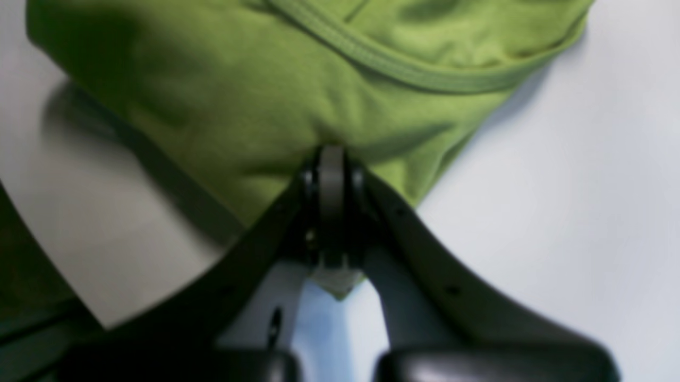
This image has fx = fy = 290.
Query: What depth does the camera see the spot at pixel (262,132) at?
Result: About 0.116 m.
Query: please estimate depth for the spot at pixel (156,172)
Result: About 0.148 m.
Query: Would you say the spot at pixel (416,179) sits under 0.1 m away from the camera? (yes/no)
Result: No.
